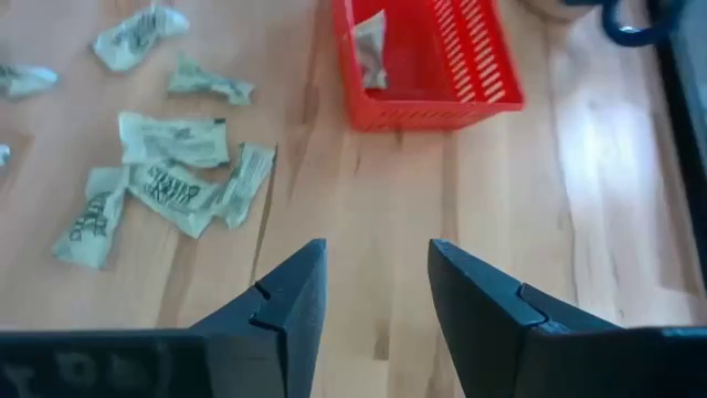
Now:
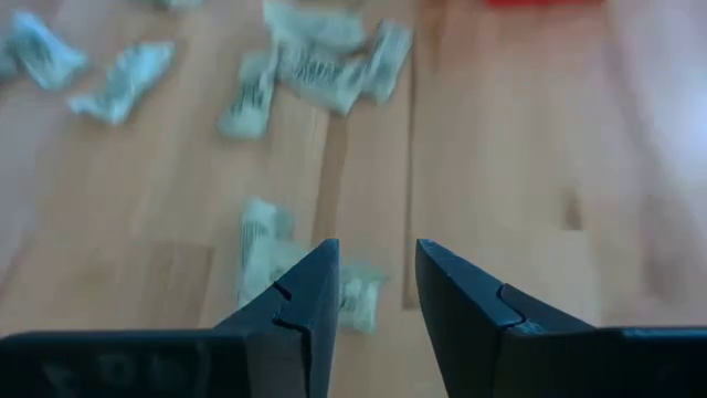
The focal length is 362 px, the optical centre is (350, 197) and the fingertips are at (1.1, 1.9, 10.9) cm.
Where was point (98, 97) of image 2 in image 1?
out of view
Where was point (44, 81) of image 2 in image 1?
out of view
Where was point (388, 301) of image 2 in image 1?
out of view
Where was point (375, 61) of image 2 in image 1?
[230, 187]
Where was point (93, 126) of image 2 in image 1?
out of view
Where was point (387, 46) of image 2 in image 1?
[244, 173]
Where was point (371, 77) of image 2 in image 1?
[224, 205]
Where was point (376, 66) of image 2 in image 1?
[230, 194]
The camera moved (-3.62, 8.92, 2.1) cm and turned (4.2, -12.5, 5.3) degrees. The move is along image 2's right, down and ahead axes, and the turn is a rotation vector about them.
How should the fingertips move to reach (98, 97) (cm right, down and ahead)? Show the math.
Same point in image 1: out of view, so can't triangulate
Estimated depth: about 18.6 cm
Right of the camera: about -13.1 cm
Down from the camera: about -5.2 cm
From the fingertips = (right, down, depth) - fingertips = (-13.1, -5.2, 18.6) - (1.1, 1.9, 10.9) = (-14.2, -7.1, 7.7) cm
Between the fingers? no
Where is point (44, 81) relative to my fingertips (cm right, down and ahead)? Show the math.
Same point in image 1: out of view, so can't triangulate
Estimated depth: about 19.2 cm
Right of the camera: about -16.5 cm
Down from the camera: about -6.3 cm
From the fingertips = (right, down, depth) - fingertips = (-16.5, -6.3, 19.2) - (1.1, 1.9, 10.9) = (-17.6, -8.2, 8.3) cm
Between the fingers? no
